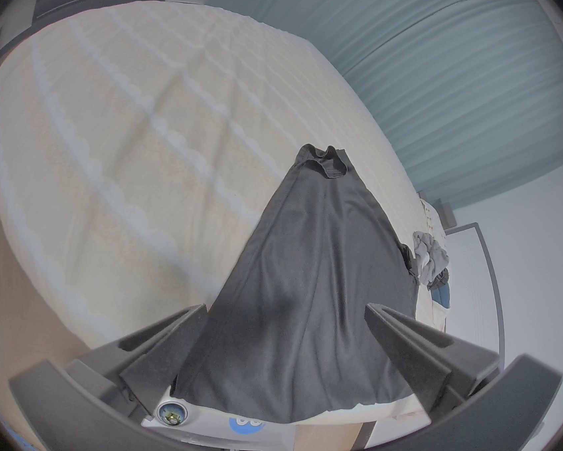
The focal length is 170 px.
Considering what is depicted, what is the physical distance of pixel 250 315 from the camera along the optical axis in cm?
13.6

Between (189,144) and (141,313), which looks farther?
(189,144)

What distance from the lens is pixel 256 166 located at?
18.9 centimetres

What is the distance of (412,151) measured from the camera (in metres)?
1.20

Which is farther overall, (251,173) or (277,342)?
(251,173)

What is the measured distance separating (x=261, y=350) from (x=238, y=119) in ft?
0.82

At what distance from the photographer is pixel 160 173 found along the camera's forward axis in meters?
0.12

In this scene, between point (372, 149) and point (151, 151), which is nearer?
point (151, 151)

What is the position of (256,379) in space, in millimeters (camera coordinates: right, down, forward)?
(-22, 133, 117)

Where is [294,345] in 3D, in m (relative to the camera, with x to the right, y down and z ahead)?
(0.012, 0.115, 0.145)

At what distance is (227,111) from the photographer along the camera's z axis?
18.2 cm

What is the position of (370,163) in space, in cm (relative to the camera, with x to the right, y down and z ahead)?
(27.6, -19.4, 47.8)

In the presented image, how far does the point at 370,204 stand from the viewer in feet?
1.15

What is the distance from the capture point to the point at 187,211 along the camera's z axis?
5.14 inches

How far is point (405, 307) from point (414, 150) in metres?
1.45

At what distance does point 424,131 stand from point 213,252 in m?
1.71

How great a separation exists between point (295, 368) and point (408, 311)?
1.369 ft

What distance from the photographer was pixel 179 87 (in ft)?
0.48

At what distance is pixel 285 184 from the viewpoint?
0.20 m

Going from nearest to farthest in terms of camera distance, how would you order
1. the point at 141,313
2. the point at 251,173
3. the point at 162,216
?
the point at 141,313, the point at 162,216, the point at 251,173

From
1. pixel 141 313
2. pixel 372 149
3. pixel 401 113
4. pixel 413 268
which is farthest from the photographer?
pixel 401 113

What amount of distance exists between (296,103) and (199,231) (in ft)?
1.02

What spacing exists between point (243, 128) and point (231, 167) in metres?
0.07
